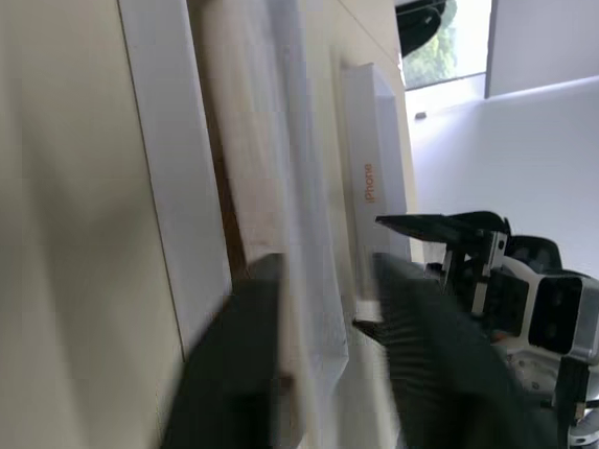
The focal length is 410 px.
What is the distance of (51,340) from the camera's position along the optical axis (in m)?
0.09

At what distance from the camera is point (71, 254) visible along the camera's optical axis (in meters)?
0.10

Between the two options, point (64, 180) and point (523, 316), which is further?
point (523, 316)

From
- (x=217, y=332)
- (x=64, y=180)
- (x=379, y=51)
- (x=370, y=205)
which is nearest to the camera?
(x=217, y=332)

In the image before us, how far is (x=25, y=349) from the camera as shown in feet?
0.28

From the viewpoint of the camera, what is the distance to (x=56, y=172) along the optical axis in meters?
0.10

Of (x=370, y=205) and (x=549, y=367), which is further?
(x=370, y=205)

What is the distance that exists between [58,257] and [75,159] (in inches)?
0.99

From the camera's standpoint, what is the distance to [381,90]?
0.38m

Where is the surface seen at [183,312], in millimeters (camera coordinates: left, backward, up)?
(36, -127, -28)

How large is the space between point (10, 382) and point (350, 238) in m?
0.28

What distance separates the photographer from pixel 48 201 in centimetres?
9.4

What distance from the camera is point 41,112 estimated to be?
0.310ft

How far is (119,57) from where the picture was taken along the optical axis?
0.382 feet

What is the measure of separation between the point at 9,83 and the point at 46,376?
0.07 meters

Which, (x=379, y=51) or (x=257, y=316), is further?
(x=379, y=51)

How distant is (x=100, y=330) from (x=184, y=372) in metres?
0.05

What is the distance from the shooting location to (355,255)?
347 millimetres

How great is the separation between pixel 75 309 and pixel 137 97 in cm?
6.5

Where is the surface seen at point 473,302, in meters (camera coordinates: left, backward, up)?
(-0.109, -0.260, -0.049)

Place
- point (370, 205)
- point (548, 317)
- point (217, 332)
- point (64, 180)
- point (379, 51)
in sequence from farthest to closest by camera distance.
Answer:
point (379, 51) > point (370, 205) > point (548, 317) > point (64, 180) > point (217, 332)

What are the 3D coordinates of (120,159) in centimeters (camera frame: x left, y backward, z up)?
(5.0, -11.4, 1.8)

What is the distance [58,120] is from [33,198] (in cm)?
2.1
